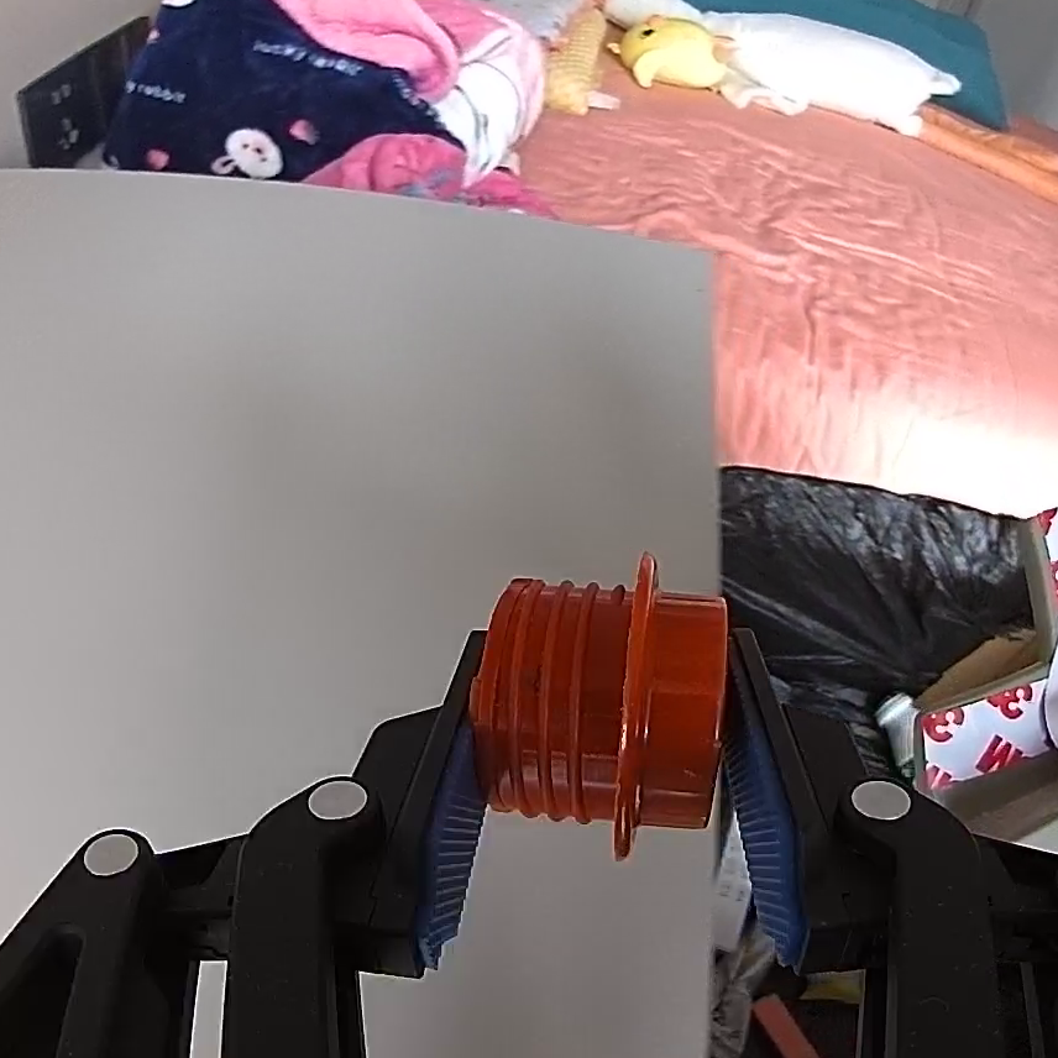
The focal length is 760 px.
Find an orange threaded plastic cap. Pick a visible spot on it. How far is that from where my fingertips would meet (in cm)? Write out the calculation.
Where the fingertips would meet: pixel (614, 685), depth ≈ 13.1 cm
Orange threaded plastic cap: pixel (595, 706), depth ≈ 9.1 cm
Forward = object depth - fingertip depth = 9.1 - 13.1 = -4.0 cm
Right of the fingertips ≈ -0.2 cm
Down from the fingertips ≈ -0.8 cm
Distance = sqrt(forward^2 + right^2 + down^2) = sqrt((-4.0)^2 + (-0.2)^2 + (-0.8)^2) = 4.1 cm
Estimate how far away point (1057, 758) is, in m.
0.121
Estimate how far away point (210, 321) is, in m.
0.300
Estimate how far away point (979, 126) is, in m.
1.522
